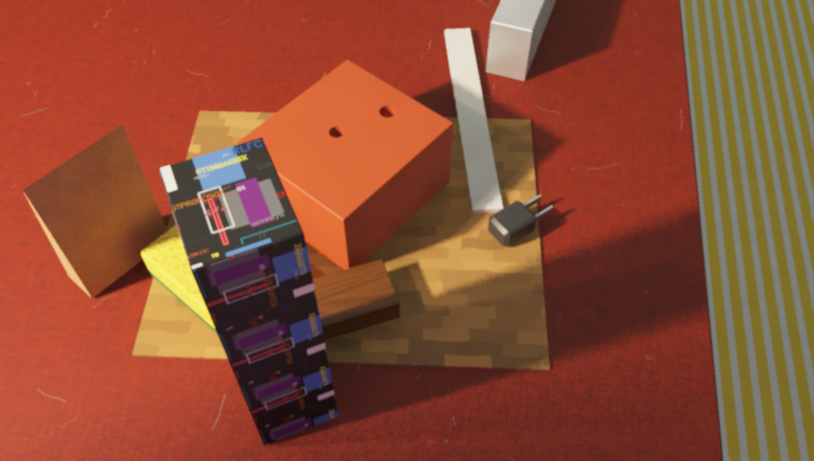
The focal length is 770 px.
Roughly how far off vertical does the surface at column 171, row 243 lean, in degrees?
90

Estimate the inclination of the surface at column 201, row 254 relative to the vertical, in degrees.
90

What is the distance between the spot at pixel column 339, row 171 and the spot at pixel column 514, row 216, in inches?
5.1

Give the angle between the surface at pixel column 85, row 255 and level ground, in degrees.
90

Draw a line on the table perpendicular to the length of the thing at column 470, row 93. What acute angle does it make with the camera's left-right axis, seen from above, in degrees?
4

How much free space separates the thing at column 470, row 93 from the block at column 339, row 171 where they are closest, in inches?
0.5

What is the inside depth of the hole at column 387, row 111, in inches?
0.3

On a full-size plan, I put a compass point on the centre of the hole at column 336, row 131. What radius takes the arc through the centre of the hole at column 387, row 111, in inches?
1.6

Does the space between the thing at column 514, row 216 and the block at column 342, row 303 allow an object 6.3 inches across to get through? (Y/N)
N.

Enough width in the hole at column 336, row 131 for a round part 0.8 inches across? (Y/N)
N.

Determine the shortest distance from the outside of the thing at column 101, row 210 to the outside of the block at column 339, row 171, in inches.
2.5

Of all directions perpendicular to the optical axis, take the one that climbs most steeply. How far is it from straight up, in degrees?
54

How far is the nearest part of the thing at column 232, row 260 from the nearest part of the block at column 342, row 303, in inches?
0.4

